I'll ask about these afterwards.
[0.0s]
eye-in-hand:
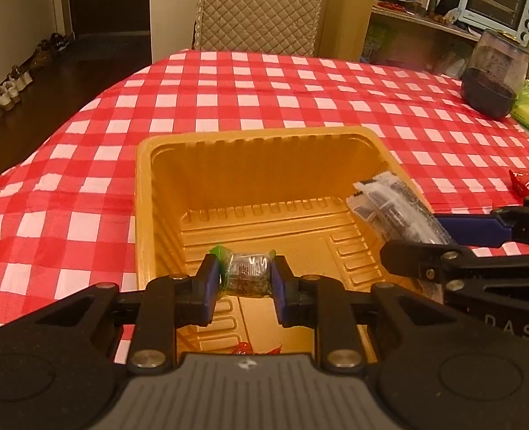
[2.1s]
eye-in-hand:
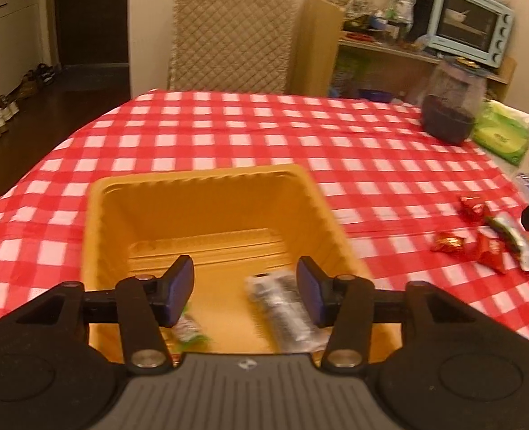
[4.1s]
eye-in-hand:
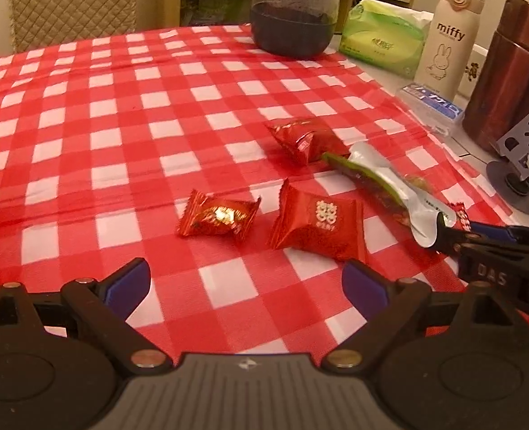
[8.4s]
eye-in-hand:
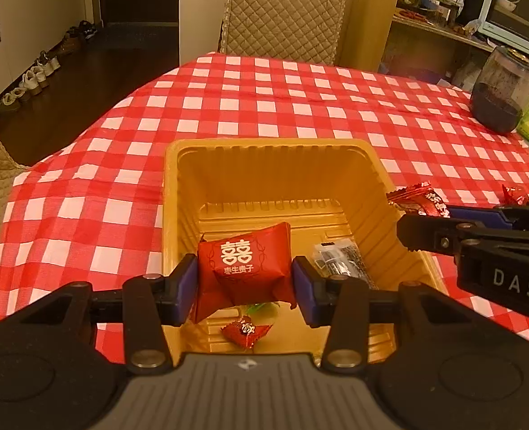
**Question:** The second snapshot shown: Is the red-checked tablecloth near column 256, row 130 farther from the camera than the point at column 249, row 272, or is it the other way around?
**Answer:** The red-checked tablecloth near column 256, row 130

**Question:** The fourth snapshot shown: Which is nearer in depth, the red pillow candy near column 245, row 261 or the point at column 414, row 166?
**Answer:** The red pillow candy near column 245, row 261

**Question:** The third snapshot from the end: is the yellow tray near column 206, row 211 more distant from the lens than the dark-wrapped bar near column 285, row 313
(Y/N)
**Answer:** Y

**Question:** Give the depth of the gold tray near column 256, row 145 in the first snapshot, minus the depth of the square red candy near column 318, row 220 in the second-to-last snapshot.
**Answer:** 6.9 centimetres

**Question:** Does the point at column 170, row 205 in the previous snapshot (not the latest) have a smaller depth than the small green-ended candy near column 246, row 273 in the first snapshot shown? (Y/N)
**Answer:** N

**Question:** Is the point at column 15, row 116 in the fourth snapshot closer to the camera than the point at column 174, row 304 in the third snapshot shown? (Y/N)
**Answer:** N

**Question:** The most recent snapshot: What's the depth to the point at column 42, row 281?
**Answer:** 25.8 centimetres

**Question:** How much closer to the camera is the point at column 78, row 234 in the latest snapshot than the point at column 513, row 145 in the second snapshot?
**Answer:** 28.1 centimetres

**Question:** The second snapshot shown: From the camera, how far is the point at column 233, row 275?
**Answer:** 31.3 centimetres

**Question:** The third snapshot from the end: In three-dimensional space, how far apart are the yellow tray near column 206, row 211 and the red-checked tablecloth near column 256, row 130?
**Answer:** 22.9 centimetres

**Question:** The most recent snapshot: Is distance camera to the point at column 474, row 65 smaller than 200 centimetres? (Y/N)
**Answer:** Y

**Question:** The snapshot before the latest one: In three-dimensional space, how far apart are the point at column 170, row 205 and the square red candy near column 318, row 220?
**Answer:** 9.9 centimetres

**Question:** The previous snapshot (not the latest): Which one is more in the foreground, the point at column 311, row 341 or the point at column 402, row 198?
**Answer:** The point at column 311, row 341

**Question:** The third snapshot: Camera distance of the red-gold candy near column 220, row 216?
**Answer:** 20.1 centimetres

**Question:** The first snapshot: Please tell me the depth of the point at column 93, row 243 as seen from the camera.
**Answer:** 25.2 centimetres

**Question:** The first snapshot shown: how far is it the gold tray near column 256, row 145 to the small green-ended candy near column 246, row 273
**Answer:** 15.2 centimetres

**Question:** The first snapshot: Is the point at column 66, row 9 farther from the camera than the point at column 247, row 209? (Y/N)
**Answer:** Y

